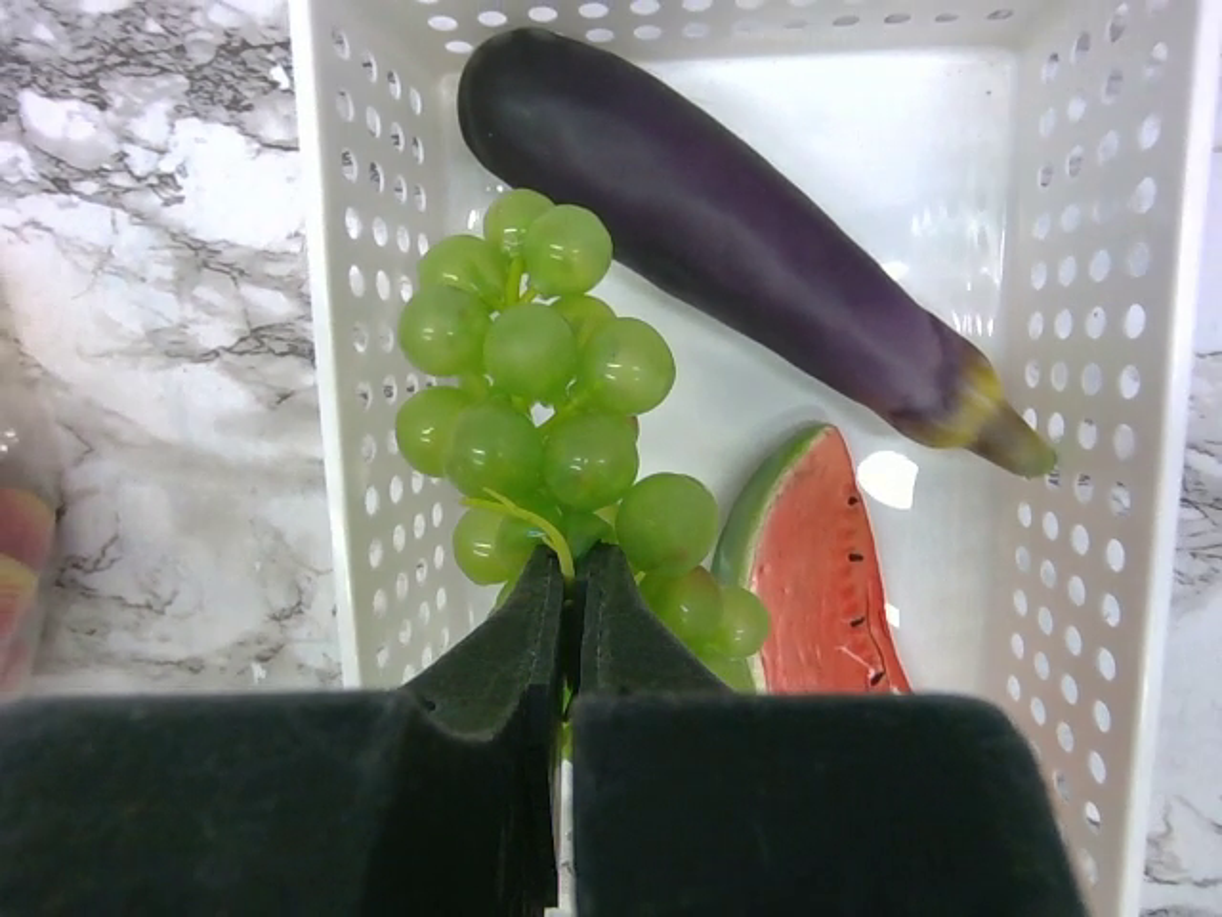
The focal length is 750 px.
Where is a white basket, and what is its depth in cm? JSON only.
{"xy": [1012, 153], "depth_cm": 23.8}
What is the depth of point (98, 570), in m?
0.296
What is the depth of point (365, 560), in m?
0.204
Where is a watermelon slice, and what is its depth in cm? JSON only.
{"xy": [795, 545], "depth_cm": 23.8}
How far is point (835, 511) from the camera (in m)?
0.245
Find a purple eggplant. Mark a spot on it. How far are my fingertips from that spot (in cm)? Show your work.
Where the fingertips would meet: at (587, 562), depth ≈ 14.9 cm
Purple eggplant: at (562, 119), depth ≈ 20.7 cm
Ahead = object depth − fingertip depth = 20.7 − 14.9 = 5.8 cm
Right of the fingertips ≈ -0.9 cm
Down from the fingertips ≈ -11.5 cm
Straight-line distance = √(ahead² + right² + down²) = √(5.8² + (-0.9)² + (-11.5)²) = 12.9 cm
